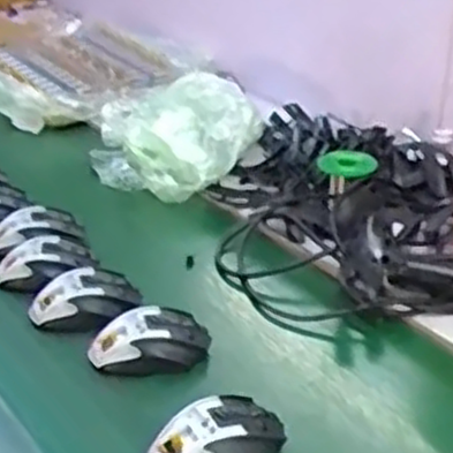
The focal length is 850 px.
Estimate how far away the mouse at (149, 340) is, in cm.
84.8
